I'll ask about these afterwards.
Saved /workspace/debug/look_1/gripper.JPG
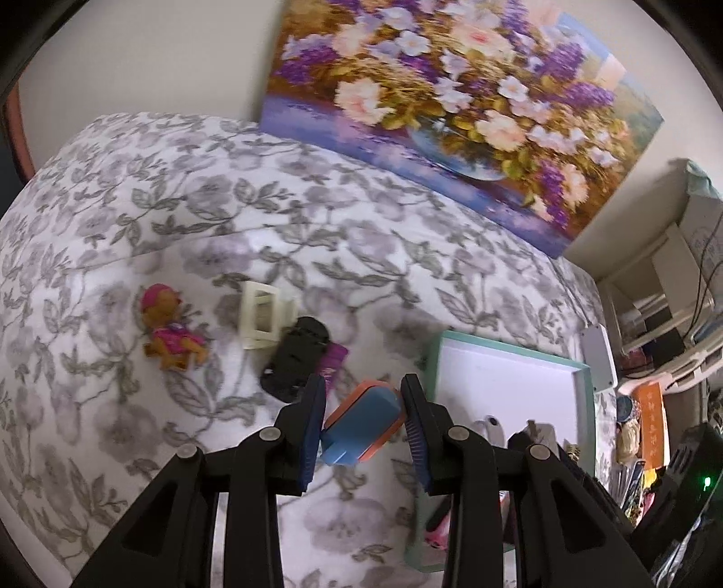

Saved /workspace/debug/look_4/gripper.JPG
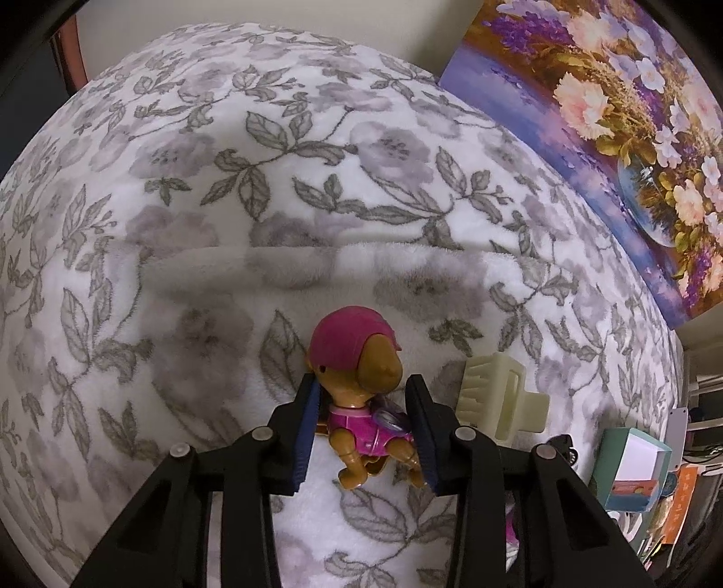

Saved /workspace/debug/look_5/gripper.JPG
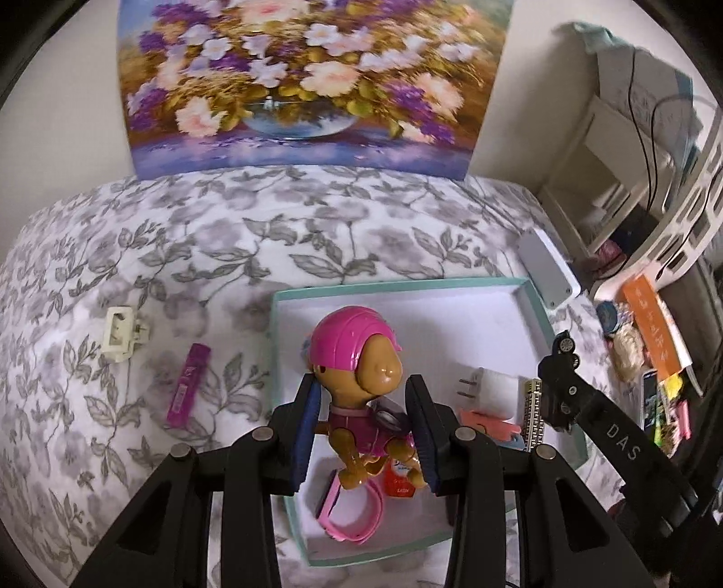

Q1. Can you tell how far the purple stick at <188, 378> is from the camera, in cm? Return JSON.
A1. {"value_cm": 20.8}

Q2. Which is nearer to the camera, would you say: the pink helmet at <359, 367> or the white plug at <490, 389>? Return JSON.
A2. {"value": "pink helmet"}

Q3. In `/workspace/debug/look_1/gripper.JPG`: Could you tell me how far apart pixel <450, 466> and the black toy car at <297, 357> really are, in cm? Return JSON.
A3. {"value_cm": 16.5}

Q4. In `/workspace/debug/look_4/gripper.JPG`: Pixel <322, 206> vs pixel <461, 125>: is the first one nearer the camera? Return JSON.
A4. {"value": true}

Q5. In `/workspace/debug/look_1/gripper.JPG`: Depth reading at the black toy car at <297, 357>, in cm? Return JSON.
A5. {"value_cm": 21.4}

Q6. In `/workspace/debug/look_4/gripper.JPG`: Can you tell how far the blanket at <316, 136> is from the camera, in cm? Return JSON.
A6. {"value_cm": 17.3}

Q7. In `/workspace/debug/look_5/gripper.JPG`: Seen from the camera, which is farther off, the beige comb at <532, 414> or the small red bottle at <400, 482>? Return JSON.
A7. {"value": "beige comb"}

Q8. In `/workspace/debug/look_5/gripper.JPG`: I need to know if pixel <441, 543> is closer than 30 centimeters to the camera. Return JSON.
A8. {"value": true}

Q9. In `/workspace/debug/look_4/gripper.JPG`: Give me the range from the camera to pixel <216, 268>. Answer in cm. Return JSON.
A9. {"value_cm": 13.1}

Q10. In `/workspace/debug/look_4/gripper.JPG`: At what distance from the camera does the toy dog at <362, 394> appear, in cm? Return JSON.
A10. {"value_cm": 10.1}

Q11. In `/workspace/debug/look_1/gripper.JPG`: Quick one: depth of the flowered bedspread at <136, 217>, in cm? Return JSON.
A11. {"value_cm": 24.2}

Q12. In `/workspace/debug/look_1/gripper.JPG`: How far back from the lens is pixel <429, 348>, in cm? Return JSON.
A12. {"value_cm": 27.7}

